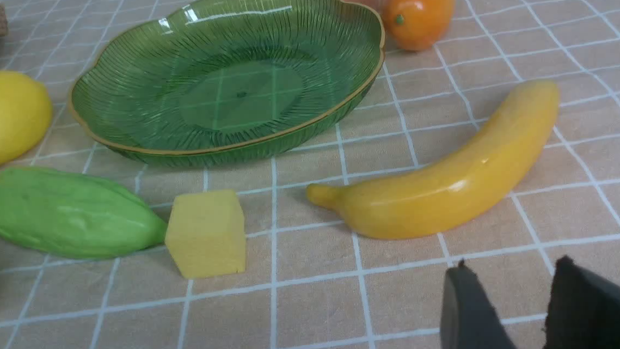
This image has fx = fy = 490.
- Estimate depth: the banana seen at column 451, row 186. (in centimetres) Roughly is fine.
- I'd say 26 centimetres.
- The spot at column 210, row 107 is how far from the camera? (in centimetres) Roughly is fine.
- Around 42 centimetres.
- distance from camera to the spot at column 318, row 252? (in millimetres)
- Close to 284 millimetres.
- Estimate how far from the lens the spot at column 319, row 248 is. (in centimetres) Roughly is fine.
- Roughly 29 centimetres.
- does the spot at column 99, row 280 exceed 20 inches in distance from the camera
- nope
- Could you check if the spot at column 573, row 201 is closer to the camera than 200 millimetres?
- nope
